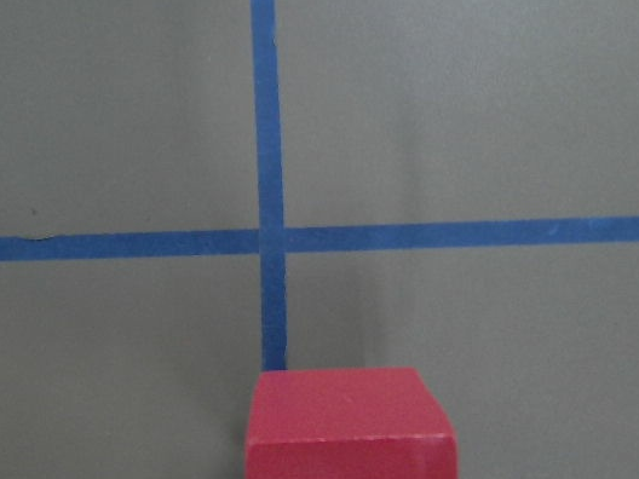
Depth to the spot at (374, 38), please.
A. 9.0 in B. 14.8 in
A
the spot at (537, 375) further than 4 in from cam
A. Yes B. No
A
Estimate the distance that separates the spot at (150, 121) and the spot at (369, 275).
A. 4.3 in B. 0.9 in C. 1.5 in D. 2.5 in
A
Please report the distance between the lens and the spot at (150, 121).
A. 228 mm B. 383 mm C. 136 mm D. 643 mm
A
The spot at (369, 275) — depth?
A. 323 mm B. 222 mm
B
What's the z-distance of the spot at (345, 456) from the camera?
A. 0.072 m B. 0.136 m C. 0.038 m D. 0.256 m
B
